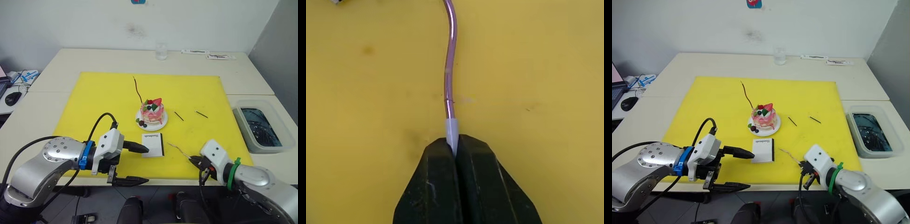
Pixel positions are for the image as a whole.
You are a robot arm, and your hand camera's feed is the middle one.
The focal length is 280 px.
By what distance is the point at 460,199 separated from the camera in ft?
0.244

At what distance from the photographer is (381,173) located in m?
0.103

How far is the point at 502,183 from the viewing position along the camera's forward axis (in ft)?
0.234

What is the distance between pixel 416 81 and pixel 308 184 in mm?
58

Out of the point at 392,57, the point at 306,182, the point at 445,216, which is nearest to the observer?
the point at 445,216

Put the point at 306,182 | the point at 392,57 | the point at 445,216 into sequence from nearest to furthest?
the point at 445,216, the point at 306,182, the point at 392,57

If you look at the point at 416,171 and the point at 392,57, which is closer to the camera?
the point at 416,171

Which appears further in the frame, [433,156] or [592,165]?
[592,165]

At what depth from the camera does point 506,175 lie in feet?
0.249

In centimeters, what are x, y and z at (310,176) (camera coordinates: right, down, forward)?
(-5.5, 2.4, 10.1)

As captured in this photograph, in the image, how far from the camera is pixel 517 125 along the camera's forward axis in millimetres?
114

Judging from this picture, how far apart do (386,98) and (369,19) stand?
0.142 feet

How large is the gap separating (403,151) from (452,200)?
0.045 meters

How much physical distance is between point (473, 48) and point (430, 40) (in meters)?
0.019

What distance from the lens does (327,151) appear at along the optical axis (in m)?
0.105

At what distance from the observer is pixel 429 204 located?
64 mm

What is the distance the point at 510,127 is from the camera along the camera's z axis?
0.114 meters

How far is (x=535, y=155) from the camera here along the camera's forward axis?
0.110 metres

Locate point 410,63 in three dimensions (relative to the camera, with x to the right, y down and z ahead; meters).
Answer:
(-0.020, -0.021, 0.121)

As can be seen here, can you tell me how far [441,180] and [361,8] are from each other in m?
0.100

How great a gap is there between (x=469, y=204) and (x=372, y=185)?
0.152 ft

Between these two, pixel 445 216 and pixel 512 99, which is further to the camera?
pixel 512 99

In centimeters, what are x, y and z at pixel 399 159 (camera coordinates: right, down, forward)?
(-2.1, 1.8, 10.5)
